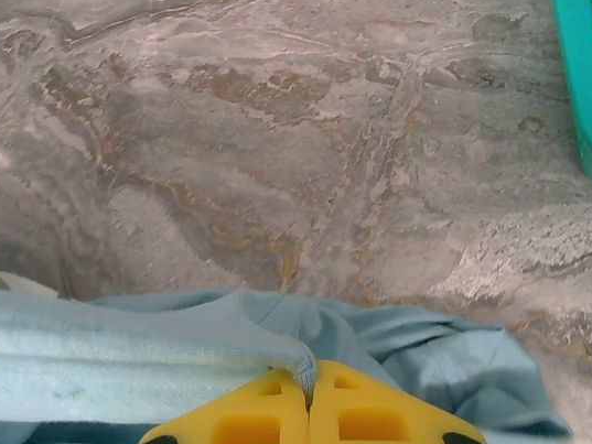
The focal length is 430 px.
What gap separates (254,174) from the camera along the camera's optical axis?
0.313m

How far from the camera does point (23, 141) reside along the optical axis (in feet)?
1.272

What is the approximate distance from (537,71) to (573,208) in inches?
3.74

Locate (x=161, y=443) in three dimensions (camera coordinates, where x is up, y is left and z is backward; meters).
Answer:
(-0.032, 0.020, -0.062)

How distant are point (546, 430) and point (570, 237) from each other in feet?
0.349

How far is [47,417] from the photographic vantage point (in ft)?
0.415

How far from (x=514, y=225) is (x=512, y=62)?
0.369ft

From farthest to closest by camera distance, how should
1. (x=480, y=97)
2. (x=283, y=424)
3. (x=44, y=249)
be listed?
(x=44, y=249) → (x=480, y=97) → (x=283, y=424)

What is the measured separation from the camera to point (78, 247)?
33.9 centimetres

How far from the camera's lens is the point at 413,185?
10.95 inches

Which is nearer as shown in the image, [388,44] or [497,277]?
[497,277]

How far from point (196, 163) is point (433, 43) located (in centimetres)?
19.3

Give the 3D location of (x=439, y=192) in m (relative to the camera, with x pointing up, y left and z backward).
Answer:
(0.019, -0.091, -0.272)

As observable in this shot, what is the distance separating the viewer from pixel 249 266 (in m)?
0.295

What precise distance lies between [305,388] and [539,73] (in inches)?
11.05

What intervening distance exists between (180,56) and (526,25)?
26.5 cm

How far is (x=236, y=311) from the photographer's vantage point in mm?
263

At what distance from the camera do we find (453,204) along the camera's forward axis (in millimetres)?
268

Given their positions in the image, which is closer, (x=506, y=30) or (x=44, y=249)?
(x=506, y=30)

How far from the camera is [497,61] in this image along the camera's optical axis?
0.285m

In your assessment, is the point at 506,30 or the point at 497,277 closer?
the point at 497,277

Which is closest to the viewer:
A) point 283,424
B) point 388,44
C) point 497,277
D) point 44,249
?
point 283,424

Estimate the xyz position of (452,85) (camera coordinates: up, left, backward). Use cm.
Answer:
(9.3, -10.6, -28.9)
